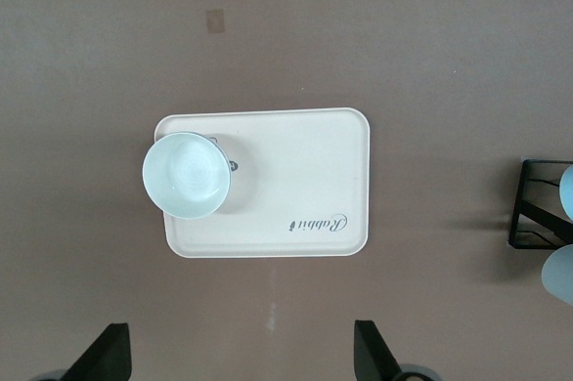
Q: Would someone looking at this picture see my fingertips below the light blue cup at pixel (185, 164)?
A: Yes
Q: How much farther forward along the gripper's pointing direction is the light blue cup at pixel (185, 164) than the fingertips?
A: 0.388m
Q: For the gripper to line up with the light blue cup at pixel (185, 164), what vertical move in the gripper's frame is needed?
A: Up: 0.059m
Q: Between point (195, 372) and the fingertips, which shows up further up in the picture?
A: The fingertips
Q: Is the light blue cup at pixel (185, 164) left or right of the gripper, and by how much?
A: Left: 0.110m
